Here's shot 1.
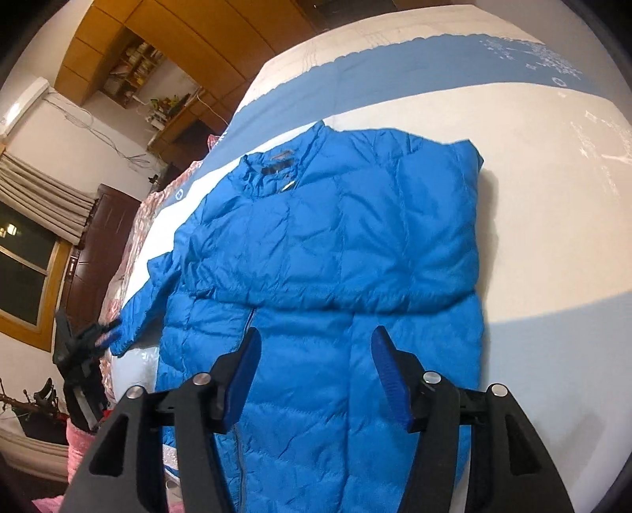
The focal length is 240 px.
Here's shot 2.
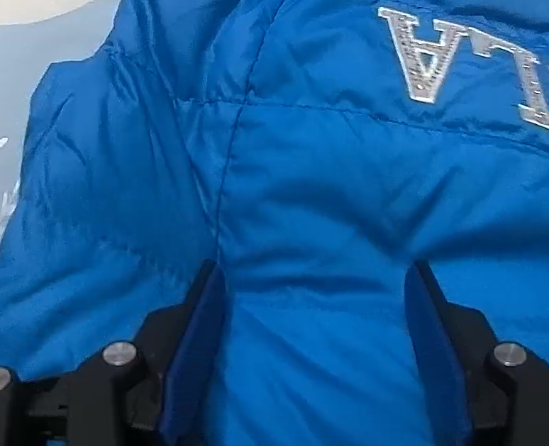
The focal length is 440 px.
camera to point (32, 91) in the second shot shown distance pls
20.7 cm
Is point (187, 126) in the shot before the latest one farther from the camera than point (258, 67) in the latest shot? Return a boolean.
True
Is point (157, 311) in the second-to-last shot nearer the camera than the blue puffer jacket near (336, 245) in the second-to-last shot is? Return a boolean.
False
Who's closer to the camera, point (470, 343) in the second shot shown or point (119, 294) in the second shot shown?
Point (470, 343) in the second shot shown
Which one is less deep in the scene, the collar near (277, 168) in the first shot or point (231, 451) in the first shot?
Point (231, 451) in the first shot
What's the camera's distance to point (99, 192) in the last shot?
13.3 cm
